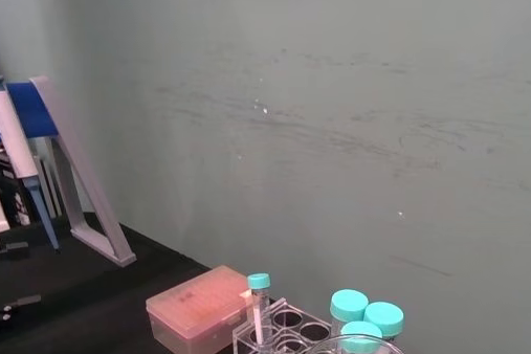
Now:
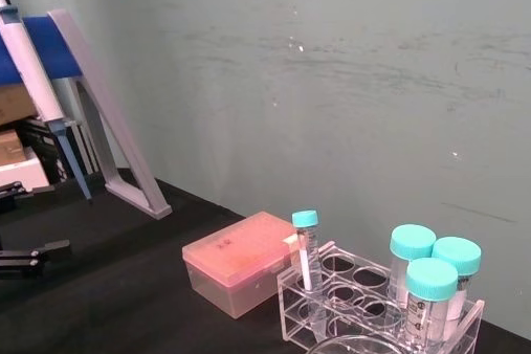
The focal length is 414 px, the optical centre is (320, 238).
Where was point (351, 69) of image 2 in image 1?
[309, 133]
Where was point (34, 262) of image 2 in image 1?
[6, 316]
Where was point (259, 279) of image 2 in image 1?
[216, 330]
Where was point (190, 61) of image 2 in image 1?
[159, 111]
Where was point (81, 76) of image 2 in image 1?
[57, 135]
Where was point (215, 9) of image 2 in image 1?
[186, 69]
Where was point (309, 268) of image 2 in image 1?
[261, 324]
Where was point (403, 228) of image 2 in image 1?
[342, 293]
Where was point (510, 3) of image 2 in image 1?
[443, 93]
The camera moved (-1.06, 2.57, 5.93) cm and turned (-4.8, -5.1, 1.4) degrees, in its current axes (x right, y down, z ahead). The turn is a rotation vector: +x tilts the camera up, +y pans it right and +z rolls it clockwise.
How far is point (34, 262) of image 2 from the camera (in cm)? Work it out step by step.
Match in image 1: (6, 316)
Lens distortion: small
Without the rotation = (6, 316) rotated by (4.8, 5.1, -1.4) degrees = (65, 284)
Shift in x = 65 − 34 = 31 px
Pixels from centre = 65 − 320 = -255 px
Depth = (focal length × move right − pixels from centre × move ahead) / shift = (414 × (-1.06) − (-255) × 5.93) / 31 = (-438.84 − (-1512.15)) / 31 = 1073.31 / 31 = 34.6 cm
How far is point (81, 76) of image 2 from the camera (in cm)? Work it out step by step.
Match in image 1: (57, 135)
Lens distortion: small
Without the rotation = (57, 135) rotated by (4.8, 5.1, -1.4) degrees = (98, 110)
Shift in y = 110 − 76 = 34 px
Pixels from centre = 110 − 238 = -128 px
Depth = (focal length × move down − pixels from centre × move ahead) / shift = (414 × 2.57 − (-128) × 5.93) / 34 = (1063.98 − (-759.04)) / 34 = 1823.02 / 34 = 53.6 cm
